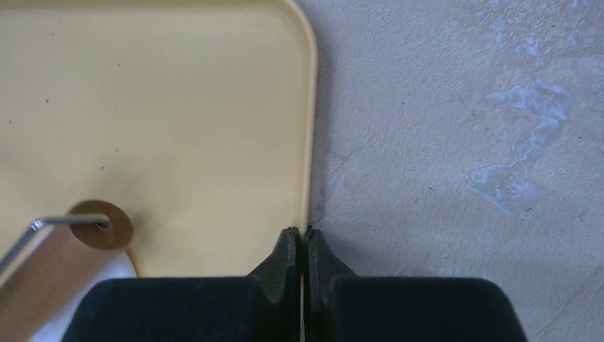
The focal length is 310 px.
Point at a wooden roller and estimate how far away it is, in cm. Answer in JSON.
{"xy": [80, 247], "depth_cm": 13.2}
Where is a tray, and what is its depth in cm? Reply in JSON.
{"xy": [158, 89], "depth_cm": 15.9}
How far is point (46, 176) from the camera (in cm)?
17.8
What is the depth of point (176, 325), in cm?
3.1
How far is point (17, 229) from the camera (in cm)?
18.6
